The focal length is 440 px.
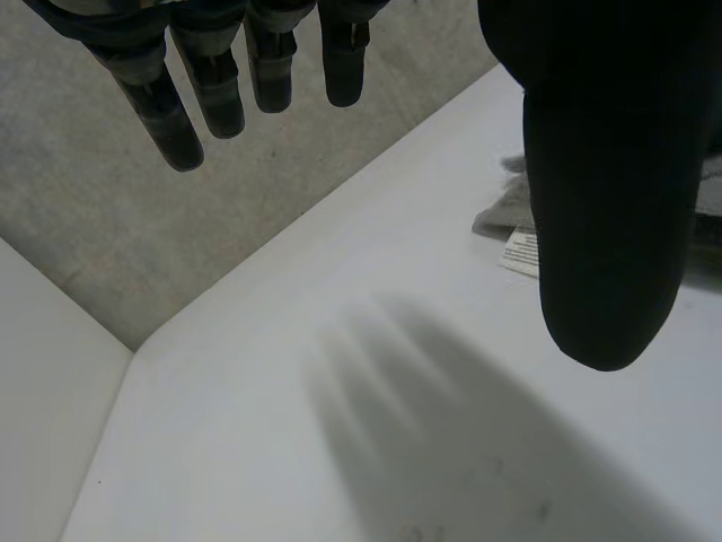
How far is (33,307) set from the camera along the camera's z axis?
53.3 centimetres

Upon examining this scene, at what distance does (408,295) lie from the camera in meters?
0.309

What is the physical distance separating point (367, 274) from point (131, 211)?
42.6 cm

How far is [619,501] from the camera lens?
0.448 ft

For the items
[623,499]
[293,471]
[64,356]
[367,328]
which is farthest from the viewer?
[64,356]

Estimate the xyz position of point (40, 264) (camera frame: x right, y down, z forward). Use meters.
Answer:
(-0.448, -0.014, 0.610)

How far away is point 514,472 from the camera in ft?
0.539

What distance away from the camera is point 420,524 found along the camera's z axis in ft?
0.563

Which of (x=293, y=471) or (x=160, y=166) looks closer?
(x=293, y=471)

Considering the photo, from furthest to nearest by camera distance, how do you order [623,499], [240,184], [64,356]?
[240,184], [64,356], [623,499]

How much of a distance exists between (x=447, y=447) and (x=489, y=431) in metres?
0.020

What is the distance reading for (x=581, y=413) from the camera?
0.167 metres

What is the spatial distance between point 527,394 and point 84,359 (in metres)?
0.556

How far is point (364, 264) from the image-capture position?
0.394m

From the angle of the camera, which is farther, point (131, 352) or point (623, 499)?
point (131, 352)

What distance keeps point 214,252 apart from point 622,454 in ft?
2.041

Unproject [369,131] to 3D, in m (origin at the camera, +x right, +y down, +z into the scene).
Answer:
(0.012, -0.225, 0.694)

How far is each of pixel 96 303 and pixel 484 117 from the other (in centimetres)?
59.6

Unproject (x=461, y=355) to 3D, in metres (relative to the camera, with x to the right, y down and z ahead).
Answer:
(0.052, 0.042, 0.231)

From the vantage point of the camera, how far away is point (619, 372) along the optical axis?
0.559 feet

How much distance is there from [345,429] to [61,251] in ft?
1.866

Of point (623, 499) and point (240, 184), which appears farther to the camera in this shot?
point (240, 184)

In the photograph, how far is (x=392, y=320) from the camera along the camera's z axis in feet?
0.977
